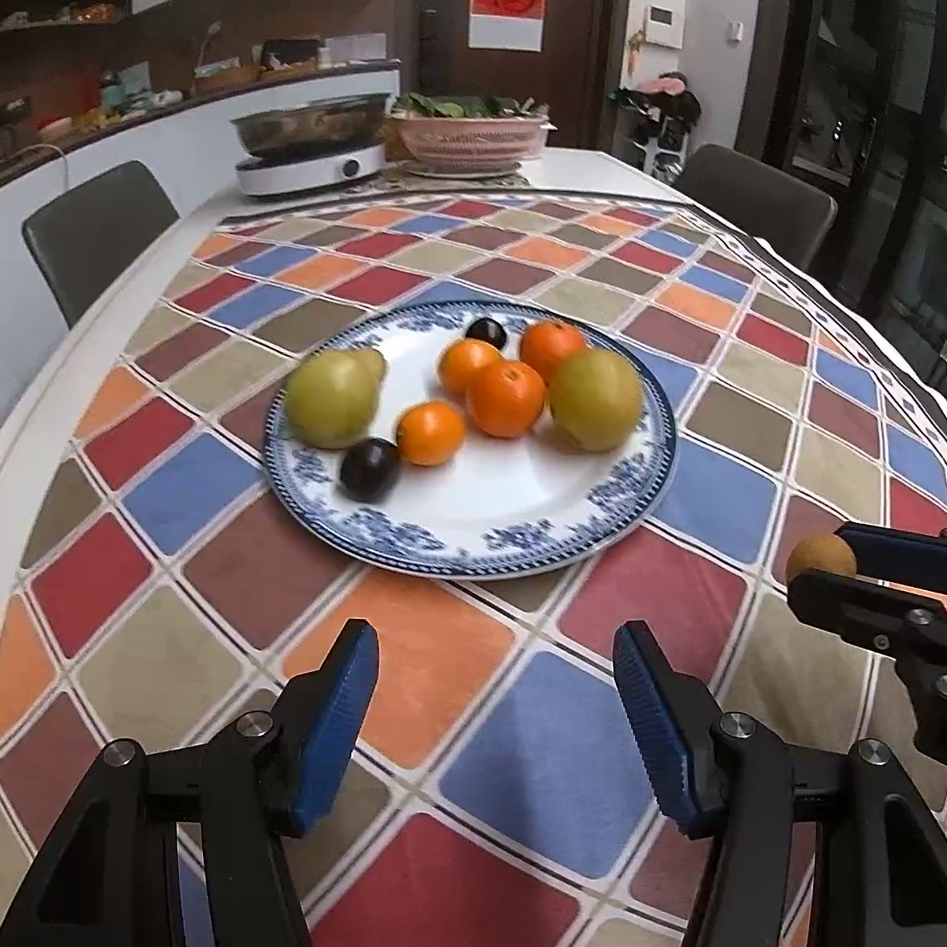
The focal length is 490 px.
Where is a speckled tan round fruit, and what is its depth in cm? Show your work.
Position in the image: (596, 392)
Edges: (561, 363), (631, 431)
Apparent size = √((631 - 561)² + (431 - 363)²) = 98 px
Actual size ≈ 4.6 cm
Depth = focal length · actual size / apparent size = 490 · 4.6 / 98 = 23.0 cm
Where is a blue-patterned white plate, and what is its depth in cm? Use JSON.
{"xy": [511, 507], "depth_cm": 22.2}
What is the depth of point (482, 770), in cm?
15.2
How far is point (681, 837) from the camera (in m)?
0.135
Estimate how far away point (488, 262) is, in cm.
41.1
